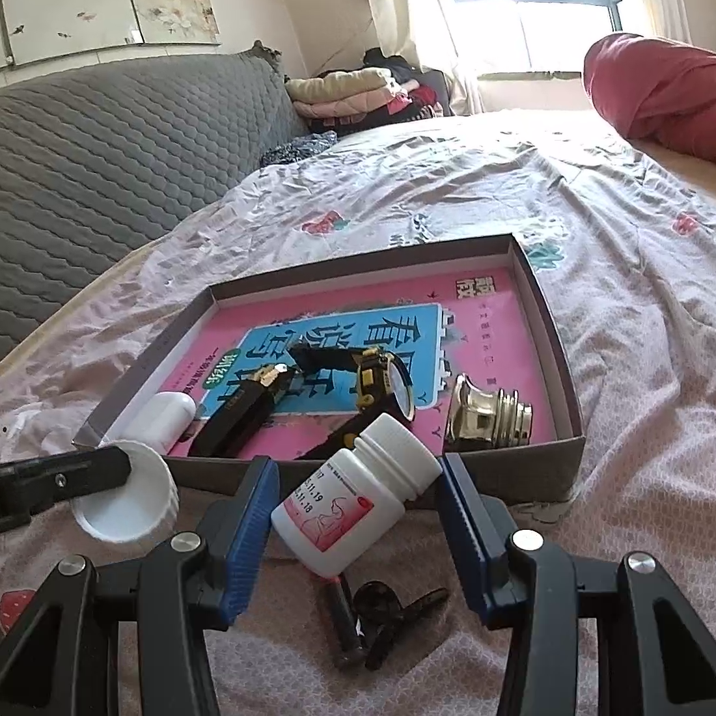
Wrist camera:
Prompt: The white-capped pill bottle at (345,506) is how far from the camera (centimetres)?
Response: 10.0 cm

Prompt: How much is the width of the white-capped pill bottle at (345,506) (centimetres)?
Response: 2.5 cm

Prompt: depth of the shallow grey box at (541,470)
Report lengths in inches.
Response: 5.6 in

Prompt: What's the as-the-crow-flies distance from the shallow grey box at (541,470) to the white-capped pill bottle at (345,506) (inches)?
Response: 3.4 in

